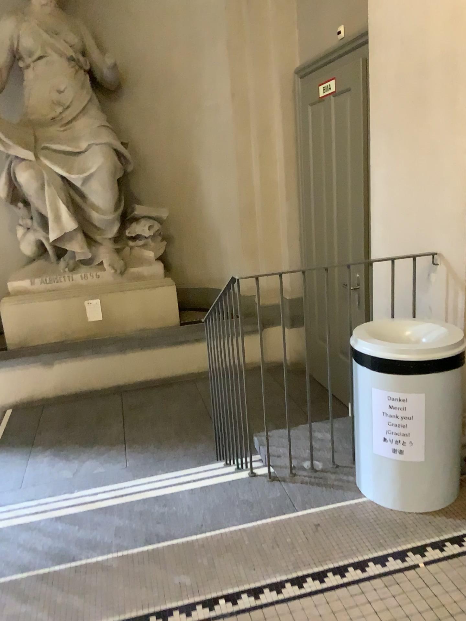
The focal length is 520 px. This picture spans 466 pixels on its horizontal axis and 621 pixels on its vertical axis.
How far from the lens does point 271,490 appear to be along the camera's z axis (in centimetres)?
239

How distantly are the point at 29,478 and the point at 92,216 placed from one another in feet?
7.64

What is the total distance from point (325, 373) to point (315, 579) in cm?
272

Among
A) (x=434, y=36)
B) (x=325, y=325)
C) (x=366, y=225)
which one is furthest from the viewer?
(x=325, y=325)

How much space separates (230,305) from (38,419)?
9.05ft

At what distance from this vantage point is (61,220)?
4699 mm

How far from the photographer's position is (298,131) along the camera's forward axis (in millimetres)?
4461

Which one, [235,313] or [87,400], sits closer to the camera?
[235,313]

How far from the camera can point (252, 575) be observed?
1.89m

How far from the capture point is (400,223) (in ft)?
8.80

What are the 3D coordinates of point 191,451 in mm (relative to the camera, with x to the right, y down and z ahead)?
(-302, 1021, 3705)

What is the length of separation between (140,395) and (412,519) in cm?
310

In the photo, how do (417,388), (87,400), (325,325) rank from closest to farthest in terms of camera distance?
(417,388) < (325,325) < (87,400)

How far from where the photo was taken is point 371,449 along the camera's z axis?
218 cm

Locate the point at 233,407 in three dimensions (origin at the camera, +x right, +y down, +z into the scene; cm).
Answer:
(0, 48, 254)

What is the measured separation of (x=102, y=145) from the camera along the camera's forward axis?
4625 mm

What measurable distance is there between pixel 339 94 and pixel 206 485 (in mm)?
2776

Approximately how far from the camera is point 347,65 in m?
3.48

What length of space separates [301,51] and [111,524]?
3894 mm

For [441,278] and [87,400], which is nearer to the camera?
[441,278]

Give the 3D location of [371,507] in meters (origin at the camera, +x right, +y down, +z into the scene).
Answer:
(0.59, 0.85, 2.23)

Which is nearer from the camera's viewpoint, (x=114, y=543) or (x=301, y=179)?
(x=114, y=543)

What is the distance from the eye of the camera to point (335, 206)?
156 inches
